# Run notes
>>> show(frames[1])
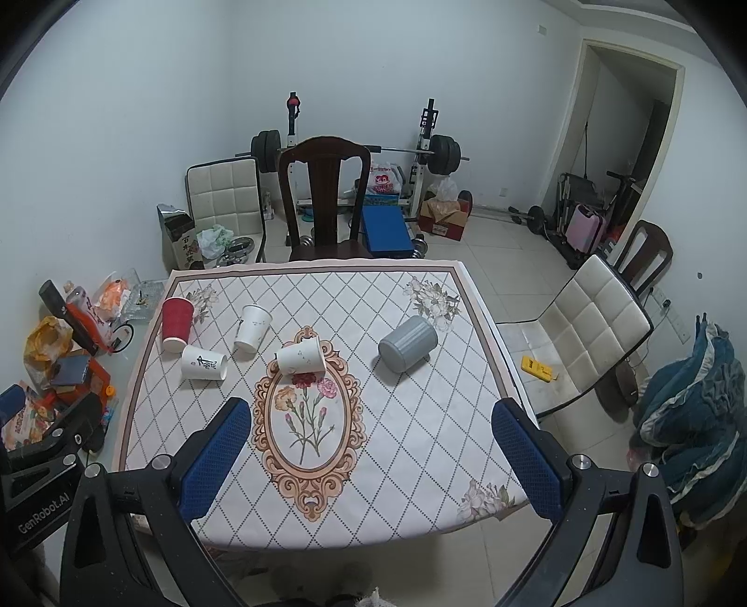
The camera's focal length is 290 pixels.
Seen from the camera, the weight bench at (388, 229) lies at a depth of 1820 mm.
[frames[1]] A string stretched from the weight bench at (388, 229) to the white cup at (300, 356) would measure 1468 mm.
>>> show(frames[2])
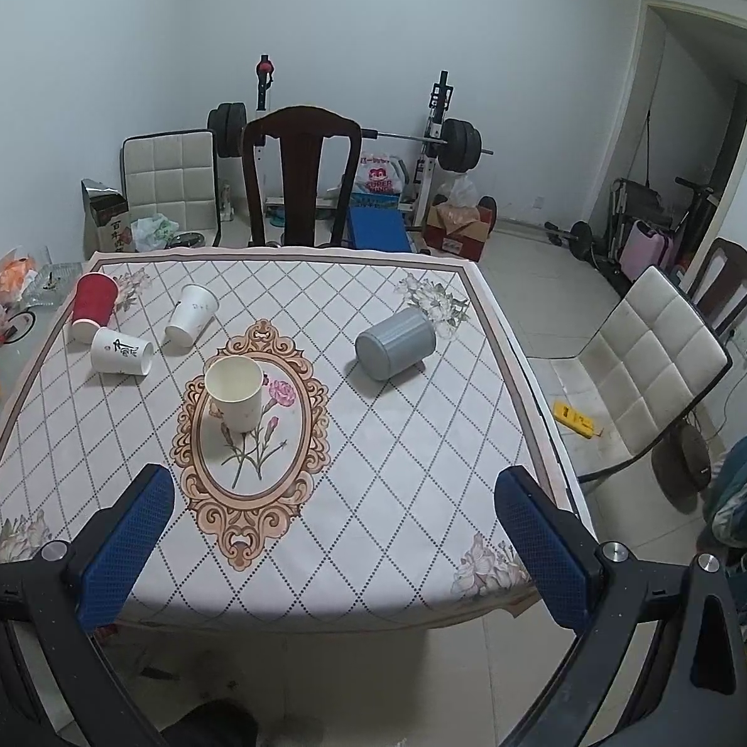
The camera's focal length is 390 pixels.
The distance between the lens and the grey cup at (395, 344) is 541 mm.
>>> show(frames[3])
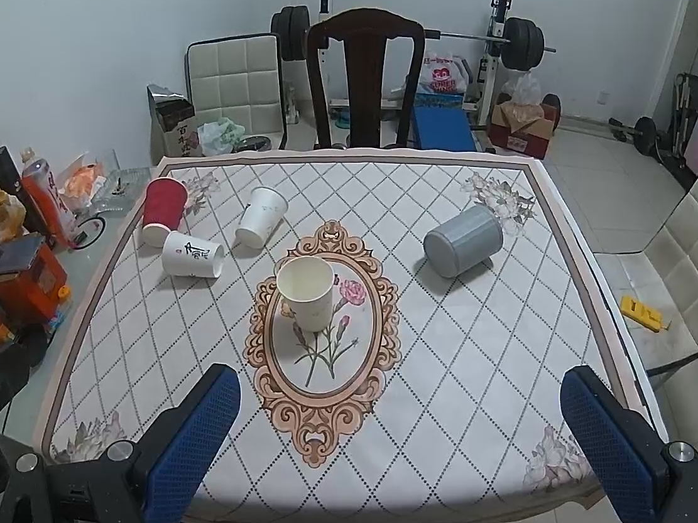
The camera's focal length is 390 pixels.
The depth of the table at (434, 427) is 431 mm.
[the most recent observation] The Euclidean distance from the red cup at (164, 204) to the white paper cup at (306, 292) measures 352 mm.
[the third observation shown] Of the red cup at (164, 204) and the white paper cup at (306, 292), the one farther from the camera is the red cup.
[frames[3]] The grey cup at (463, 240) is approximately 75 mm in width.
